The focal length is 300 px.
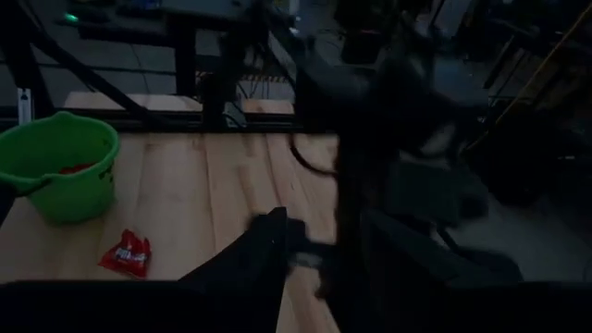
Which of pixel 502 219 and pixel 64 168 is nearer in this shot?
pixel 64 168

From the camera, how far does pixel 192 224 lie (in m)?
0.57

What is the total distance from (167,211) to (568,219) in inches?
110.66

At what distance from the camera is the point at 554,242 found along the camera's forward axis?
2004mm

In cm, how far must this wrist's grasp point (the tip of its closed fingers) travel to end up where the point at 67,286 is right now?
8.3

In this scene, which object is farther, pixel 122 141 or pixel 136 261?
pixel 122 141

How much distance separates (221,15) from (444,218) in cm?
112.1

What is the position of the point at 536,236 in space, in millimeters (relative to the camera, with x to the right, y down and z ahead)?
(1606, 461, 2016)

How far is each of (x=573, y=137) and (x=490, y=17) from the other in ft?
12.74

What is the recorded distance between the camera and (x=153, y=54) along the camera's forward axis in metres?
2.90

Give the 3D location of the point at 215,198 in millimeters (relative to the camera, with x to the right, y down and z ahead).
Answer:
(-173, 63, 624)

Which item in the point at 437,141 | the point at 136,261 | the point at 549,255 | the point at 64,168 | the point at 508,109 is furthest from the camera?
the point at 508,109

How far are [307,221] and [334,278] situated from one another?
0.43m

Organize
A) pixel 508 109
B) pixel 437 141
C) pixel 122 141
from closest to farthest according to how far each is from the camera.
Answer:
1. pixel 437 141
2. pixel 122 141
3. pixel 508 109

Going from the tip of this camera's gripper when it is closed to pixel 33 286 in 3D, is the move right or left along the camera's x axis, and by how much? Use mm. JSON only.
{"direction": "left", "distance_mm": 42}

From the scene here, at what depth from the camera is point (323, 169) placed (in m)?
0.77

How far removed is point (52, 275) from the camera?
1.467ft

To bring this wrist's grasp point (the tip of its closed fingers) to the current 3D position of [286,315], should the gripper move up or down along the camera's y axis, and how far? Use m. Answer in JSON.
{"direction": "down", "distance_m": 0.216}

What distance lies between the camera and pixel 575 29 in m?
2.23

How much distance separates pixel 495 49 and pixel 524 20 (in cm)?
285.4

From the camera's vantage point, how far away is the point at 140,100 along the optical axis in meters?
0.82

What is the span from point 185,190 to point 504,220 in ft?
7.35

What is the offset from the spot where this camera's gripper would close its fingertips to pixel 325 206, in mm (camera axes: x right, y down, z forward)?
(49, 68, 564)

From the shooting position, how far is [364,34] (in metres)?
3.59

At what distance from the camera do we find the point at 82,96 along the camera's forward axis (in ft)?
2.54

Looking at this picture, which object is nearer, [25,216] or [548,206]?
[25,216]

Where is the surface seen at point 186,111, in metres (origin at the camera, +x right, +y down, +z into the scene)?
(-0.303, -0.153, 0.813)
